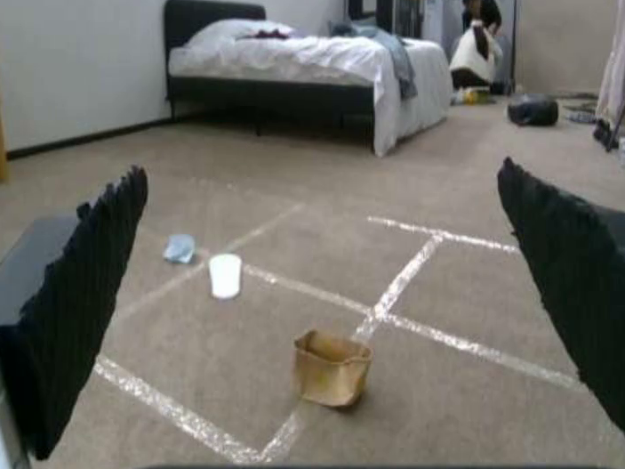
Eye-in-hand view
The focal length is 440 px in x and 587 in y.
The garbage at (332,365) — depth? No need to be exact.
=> Close to 95 cm.
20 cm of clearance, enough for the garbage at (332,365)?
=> Yes.
